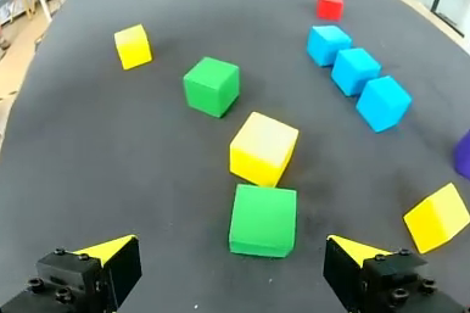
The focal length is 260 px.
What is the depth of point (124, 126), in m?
0.19
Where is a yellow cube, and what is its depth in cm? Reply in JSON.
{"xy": [262, 146], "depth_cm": 13.9}
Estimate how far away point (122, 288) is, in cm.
8.3
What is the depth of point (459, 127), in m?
0.19
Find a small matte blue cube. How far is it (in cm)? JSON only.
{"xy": [384, 102], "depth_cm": 16.8}
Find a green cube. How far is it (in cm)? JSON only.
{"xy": [264, 210], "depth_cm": 11.9}
